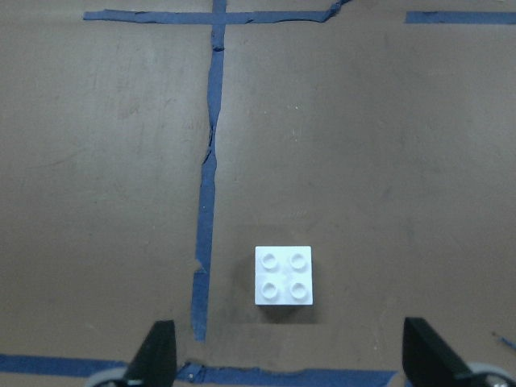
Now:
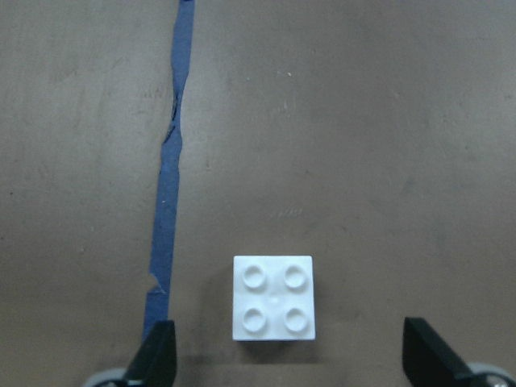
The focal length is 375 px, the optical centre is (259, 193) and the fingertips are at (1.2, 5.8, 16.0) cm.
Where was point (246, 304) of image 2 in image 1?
[264, 280]
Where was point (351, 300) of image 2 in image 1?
[341, 278]
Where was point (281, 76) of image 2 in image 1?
[290, 109]
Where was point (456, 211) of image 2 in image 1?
[423, 212]
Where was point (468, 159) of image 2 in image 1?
[434, 171]
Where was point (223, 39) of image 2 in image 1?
[246, 81]
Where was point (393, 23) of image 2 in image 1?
[378, 64]
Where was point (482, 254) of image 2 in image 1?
[442, 244]
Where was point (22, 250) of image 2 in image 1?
[105, 243]
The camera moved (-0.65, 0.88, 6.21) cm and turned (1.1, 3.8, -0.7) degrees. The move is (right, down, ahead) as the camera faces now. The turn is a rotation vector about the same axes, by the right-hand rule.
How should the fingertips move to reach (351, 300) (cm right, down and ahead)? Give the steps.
Match in image 1: (341, 278)
Lens distortion: small
With the camera's turn undone = (341, 278) rotated by (-1.1, -3.8, 0.7) degrees = (315, 285)
Parallax in x = 315 − 351 = -36 px
Pixels from centre = 315 − 259 = 56 px
Depth = (focal length × move right − pixels from centre × move ahead) ÷ parallax = (375 × (-0.65) − 56 × 6.21) ÷ (-36) = (-243.75 − 347.76) ÷ (-36) = -591.51 ÷ (-36) = 16.4 cm
Right of the camera = (x − centre x) × depth ÷ focal length = (351 − 259) × 16.4 ÷ 375 = 4.0 cm
Down from the camera = (y − centre y) × depth ÷ focal length = (300 − 193) × 16.4 ÷ 375 = 4.7 cm
Offset = (right, down, depth) − fingertips = (4.0, 4.7, 16.4) − (1.2, 5.8, 16.0) = (2.8, -1.1, 0.4) cm
Between the fingers? maybe
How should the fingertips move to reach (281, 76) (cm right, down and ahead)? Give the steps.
Match in image 1: (290, 109)
Lens distortion: small
With the camera's turn undone = (290, 109) rotated by (-1.1, -3.8, 0.7) degrees = (266, 117)
Parallax in y = 117 − 76 = 41 px
Pixels from centre = 117 − 193 = -76 px
Depth = (focal length × move down − pixels from centre × move ahead) ÷ parallax = (375 × 0.88 − (-76) × 6.21) ÷ 41 = (330 − (-471.96)) ÷ 41 = 801.96 ÷ 41 = 19.6 cm
Right of the camera = (x − centre x) × depth ÷ focal length = (281 − 259) × 19.6 ÷ 375 = 1.1 cm
Down from the camera = (y − centre y) × depth ÷ focal length = (76 − 193) × 19.6 ÷ 375 = -6.1 cm
Offset = (right, down, depth) − fingertips = (1.1, -6.1, 19.6) − (1.2, 5.8, 16.0) = (-0.1, -11.9, 3.6) cm
Between the fingers? no
